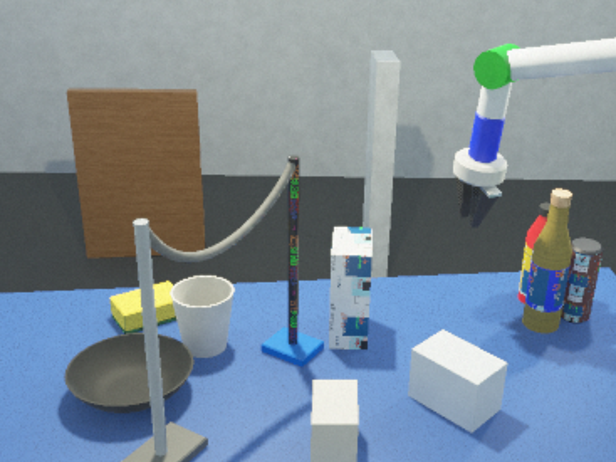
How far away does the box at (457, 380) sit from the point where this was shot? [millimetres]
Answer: 1039 millimeters
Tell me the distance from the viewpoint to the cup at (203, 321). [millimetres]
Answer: 1166 millimeters
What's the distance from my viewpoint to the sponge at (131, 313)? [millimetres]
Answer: 1246 millimeters
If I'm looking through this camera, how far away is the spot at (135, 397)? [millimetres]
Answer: 1121 millimeters
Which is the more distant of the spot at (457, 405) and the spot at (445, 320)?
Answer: the spot at (445, 320)
